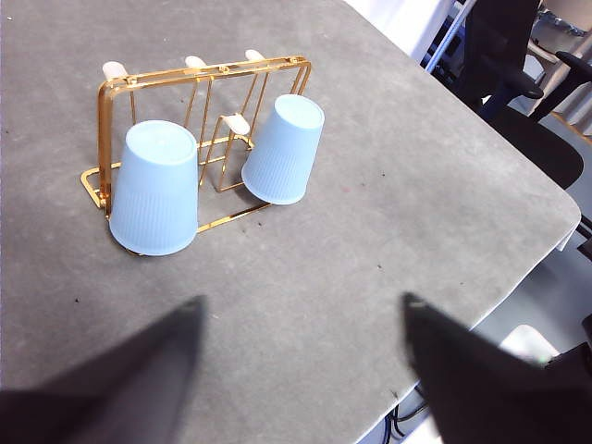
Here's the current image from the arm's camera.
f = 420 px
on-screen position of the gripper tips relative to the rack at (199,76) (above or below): below
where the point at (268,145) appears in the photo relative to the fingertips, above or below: above
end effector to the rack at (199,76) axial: 29.3 centimeters
